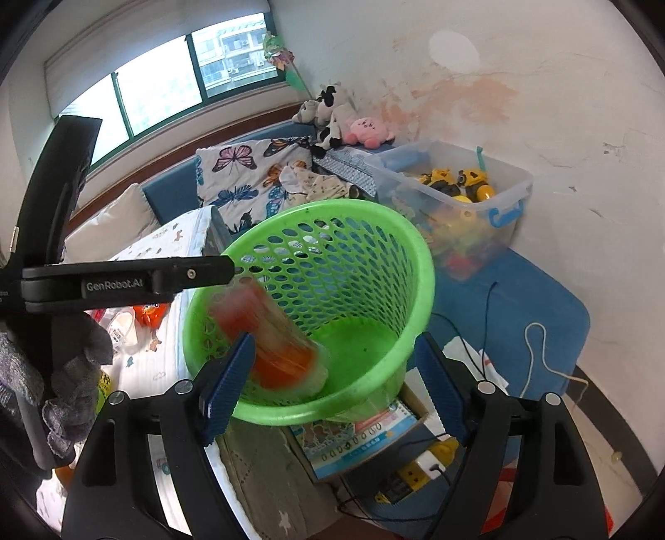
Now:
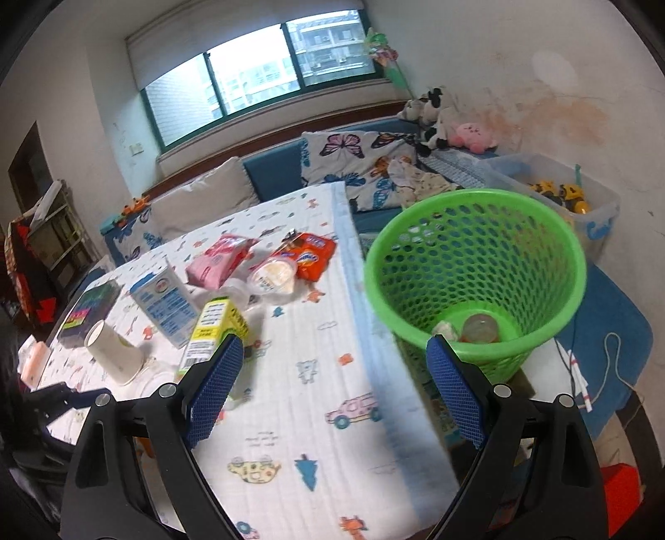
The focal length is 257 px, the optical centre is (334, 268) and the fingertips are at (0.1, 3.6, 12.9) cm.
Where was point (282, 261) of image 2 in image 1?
[129, 312]
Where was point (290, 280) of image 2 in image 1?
[132, 332]
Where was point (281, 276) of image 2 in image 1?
[127, 328]
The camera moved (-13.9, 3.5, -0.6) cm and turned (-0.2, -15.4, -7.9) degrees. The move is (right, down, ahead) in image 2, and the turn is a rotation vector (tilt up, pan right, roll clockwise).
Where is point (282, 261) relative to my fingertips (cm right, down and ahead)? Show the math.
Match in image 1: (129, 312)
Lens distortion: too large to triangulate
Depth ~ 33.4 cm
Right of the camera = (x - centre x) * depth / focal length = (282 - 334) * 33.4 / 257 = -6.8 cm
Down from the camera = (y - centre y) * depth / focal length = (261 - 268) * 33.4 / 257 = -0.9 cm
From the fingertips = (right, down, depth) - fingertips = (-6.8, -0.9, 33.4) - (0.1, 3.6, 12.9) = (-6.9, -4.5, 20.5) cm
Between the fingers? no
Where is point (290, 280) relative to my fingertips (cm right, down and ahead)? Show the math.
Match in image 1: (132, 332)
Lens distortion: too large to triangulate
Depth ~ 31.2 cm
Right of the camera = (x - centre x) * depth / focal length = (290 - 334) * 31.2 / 257 = -5.3 cm
Down from the camera = (y - centre y) * depth / focal length = (280 - 268) * 31.2 / 257 = 1.5 cm
From the fingertips = (right, down, depth) - fingertips = (-5.3, 1.5, 31.2) - (0.1, 3.6, 12.9) = (-5.4, -2.1, 18.3) cm
Between the fingers? no
